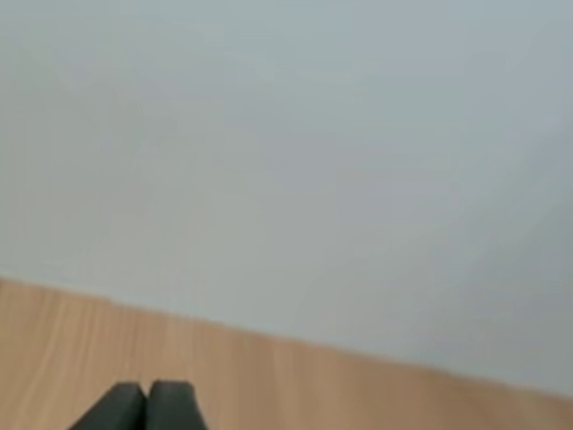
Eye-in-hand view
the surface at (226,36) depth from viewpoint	44.1 centimeters
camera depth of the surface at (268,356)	51.5 centimeters
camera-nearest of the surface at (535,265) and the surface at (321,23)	the surface at (321,23)
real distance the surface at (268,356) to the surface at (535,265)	21.4 centimeters
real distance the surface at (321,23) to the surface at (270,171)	10.6 centimeters
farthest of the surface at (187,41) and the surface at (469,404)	the surface at (469,404)
